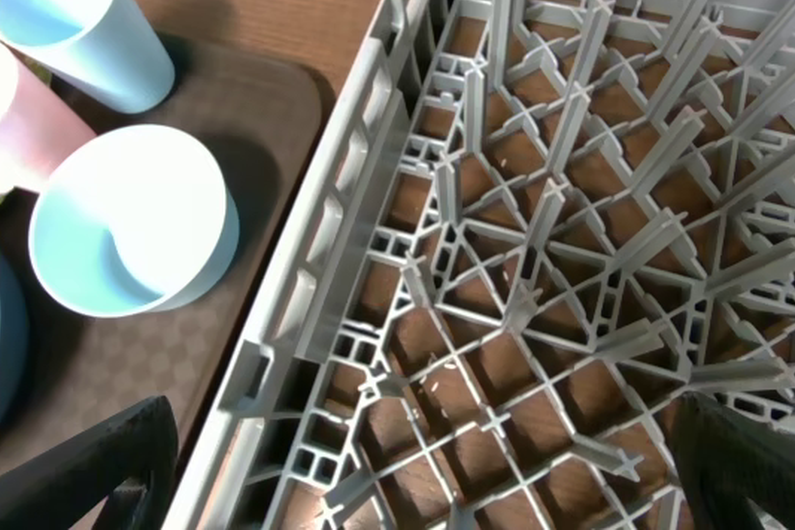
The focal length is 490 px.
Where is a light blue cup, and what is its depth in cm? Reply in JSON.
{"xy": [134, 223], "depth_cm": 32.8}
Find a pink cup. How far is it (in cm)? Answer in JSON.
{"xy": [21, 132], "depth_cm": 27.7}
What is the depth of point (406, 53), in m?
0.282
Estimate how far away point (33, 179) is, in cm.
30.9
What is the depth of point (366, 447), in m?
0.279
